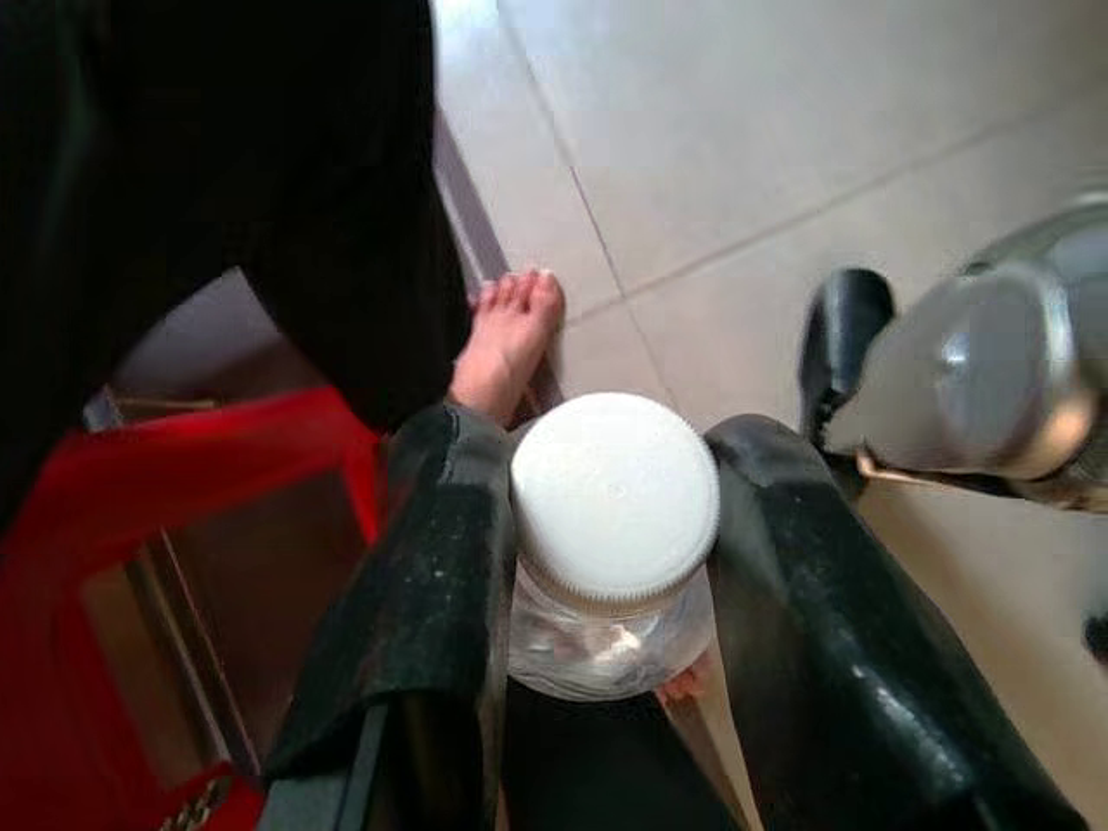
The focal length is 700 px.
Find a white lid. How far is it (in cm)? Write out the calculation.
Position in the image: (613, 476)
Edge pixels: (606, 393), (627, 608)
Span in the image = √((627 − 606)² + (608 − 393)²) = 216 px
Physical span ≈ 2.7 cm
Depth = focal length × physical span / span in the image = 700 × 2.7 / 216 = 8.8 cm
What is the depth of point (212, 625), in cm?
77.2
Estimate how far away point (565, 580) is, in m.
0.082
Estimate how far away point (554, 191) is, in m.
0.661
